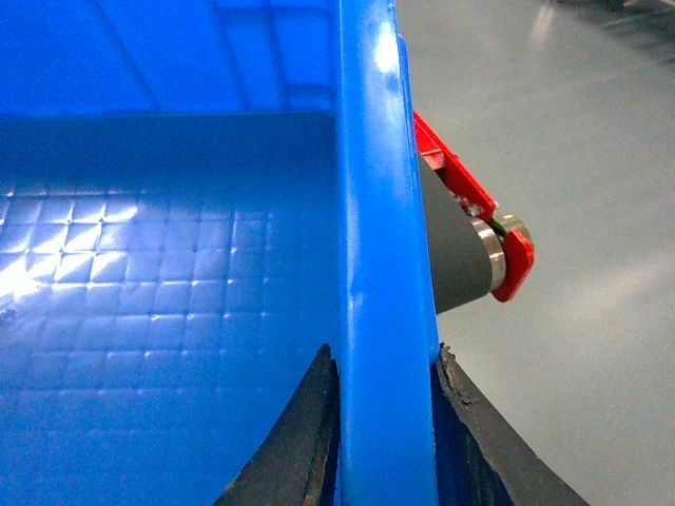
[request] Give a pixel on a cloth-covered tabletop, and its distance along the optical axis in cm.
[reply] The camera can't see the cloth-covered tabletop from here.
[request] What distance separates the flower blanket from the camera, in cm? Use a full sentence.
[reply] I don't see a flower blanket.
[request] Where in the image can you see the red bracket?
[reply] 517,266
